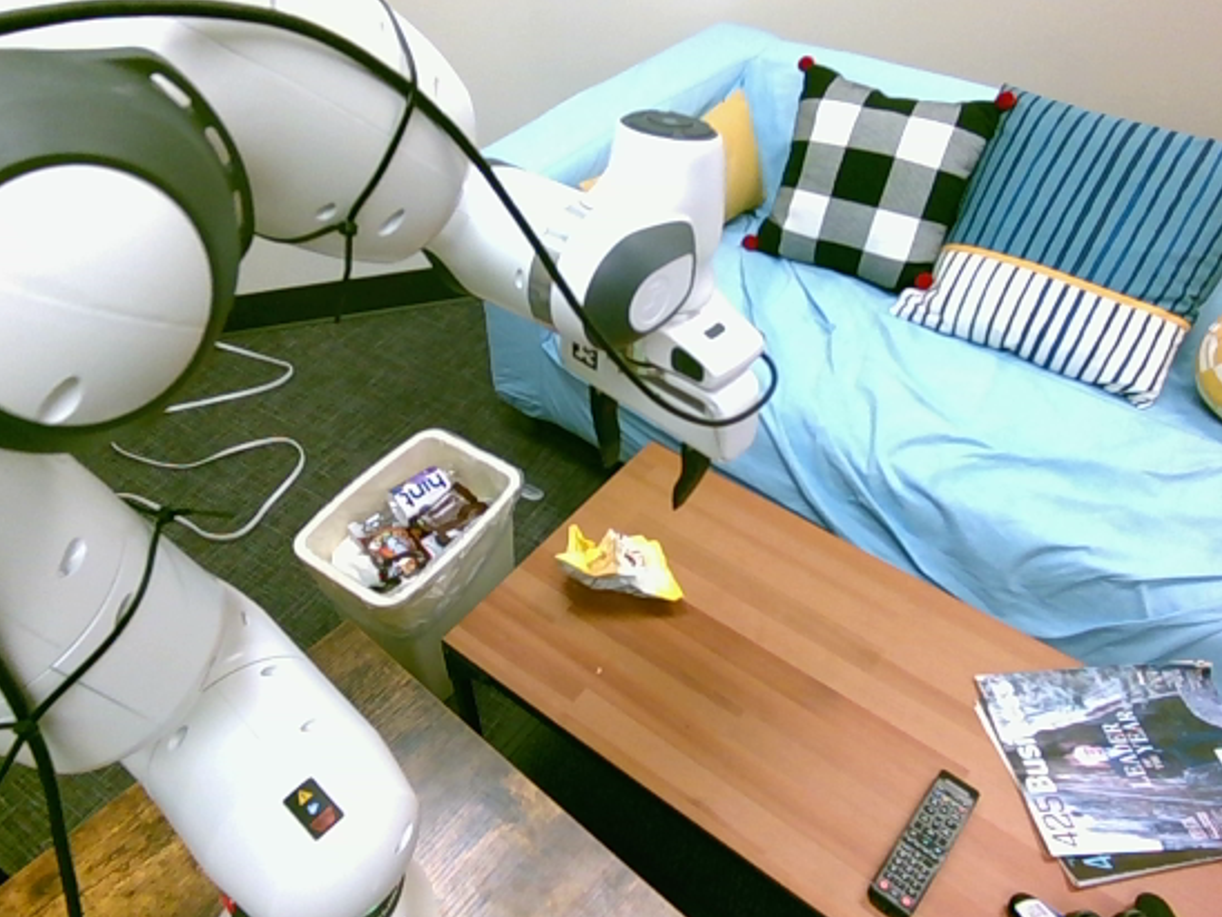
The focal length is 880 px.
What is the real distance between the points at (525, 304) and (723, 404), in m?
0.18
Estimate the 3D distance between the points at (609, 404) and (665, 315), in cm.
21.4
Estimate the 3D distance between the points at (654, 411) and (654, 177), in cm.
22.8
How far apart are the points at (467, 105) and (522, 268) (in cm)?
22.8
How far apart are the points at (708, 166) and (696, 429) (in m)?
0.22
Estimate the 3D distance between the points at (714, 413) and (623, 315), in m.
0.16
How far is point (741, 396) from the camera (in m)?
0.71
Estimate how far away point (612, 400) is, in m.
0.83
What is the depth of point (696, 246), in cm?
61.8
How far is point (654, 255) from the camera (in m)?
0.58
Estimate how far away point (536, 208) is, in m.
0.60
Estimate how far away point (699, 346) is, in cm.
68.5
